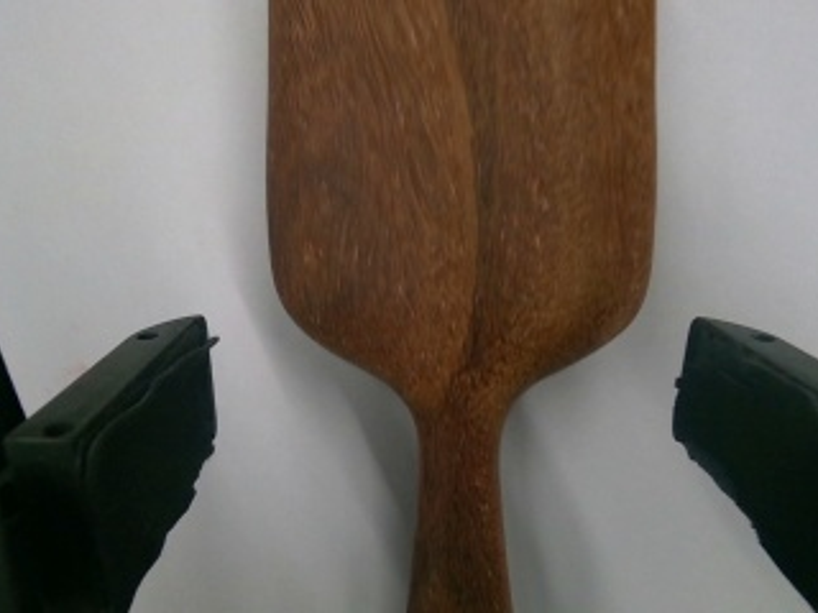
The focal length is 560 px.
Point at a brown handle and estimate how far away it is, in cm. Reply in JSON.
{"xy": [458, 563], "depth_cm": 11.0}
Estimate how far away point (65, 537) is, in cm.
6.0
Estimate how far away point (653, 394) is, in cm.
14.4
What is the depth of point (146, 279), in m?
0.155
